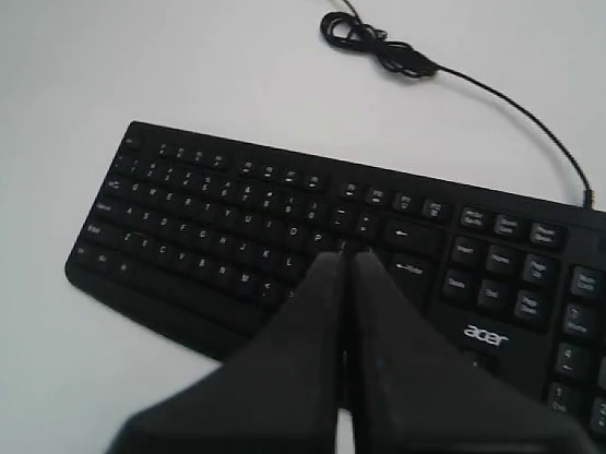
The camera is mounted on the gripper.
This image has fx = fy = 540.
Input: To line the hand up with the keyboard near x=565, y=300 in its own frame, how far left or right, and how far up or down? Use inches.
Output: right by 4.5 in / down by 3.3 in
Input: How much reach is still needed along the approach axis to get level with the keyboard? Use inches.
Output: 5.2 in
